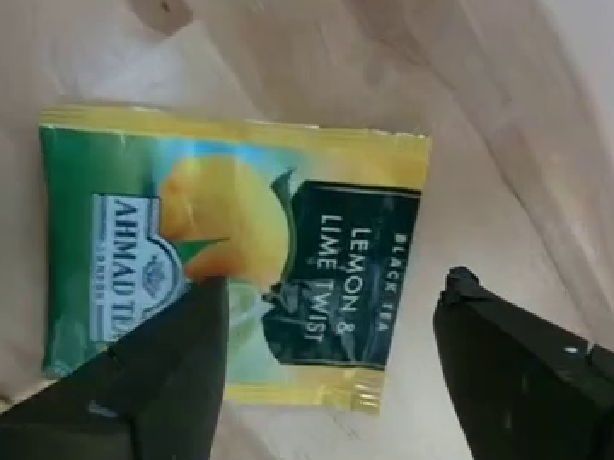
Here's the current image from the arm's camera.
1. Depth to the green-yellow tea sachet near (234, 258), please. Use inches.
4.5 inches.
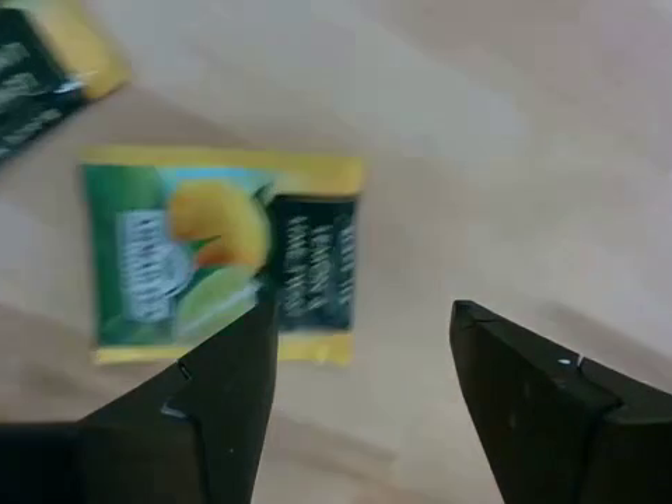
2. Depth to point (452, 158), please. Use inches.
5.3 inches.
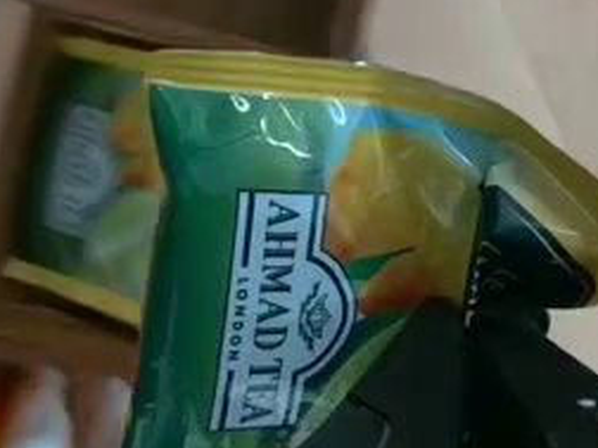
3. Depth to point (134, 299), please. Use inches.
7.5 inches.
